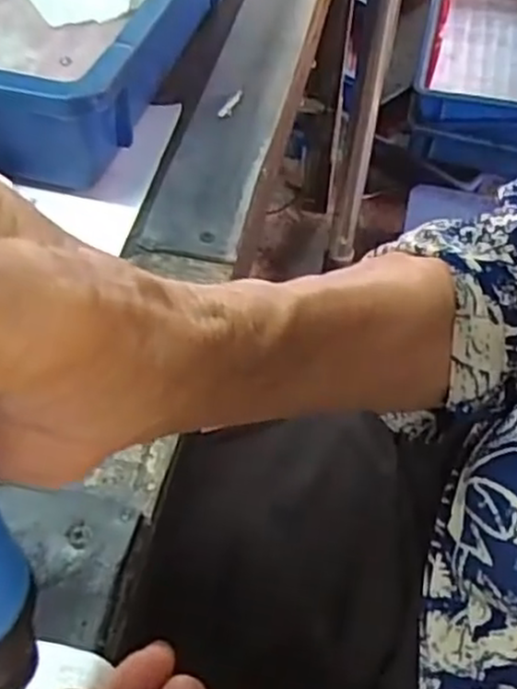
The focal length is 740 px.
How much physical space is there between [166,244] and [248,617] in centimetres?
18.5

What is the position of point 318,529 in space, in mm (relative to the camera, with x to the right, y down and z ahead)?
(30, 89, 370)

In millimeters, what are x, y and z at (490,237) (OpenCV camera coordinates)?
(84, -39, 261)

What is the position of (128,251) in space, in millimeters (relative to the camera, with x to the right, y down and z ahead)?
(-68, -50, 391)

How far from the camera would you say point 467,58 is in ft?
4.59

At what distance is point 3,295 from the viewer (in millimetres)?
104

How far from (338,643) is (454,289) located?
19.8 cm

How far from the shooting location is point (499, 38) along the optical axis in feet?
4.63

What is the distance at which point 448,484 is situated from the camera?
0.34 m

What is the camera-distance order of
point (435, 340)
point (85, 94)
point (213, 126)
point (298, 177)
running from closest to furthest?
point (435, 340), point (85, 94), point (213, 126), point (298, 177)

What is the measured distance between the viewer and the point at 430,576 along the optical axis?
0.33m

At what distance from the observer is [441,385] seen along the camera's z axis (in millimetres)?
262

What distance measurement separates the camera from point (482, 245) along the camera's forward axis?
0.26 m

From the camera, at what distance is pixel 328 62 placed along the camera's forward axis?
1239 mm

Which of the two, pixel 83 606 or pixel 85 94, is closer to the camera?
pixel 83 606

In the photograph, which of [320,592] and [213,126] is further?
[213,126]

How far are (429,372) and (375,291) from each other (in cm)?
4.5

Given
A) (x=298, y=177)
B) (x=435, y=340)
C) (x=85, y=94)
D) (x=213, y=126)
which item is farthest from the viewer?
(x=298, y=177)

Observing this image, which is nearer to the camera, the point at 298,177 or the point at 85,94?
the point at 85,94

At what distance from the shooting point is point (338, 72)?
1.26 metres

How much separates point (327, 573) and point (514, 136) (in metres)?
1.11

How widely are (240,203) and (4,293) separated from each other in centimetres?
30.6

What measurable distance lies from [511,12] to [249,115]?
125.8cm
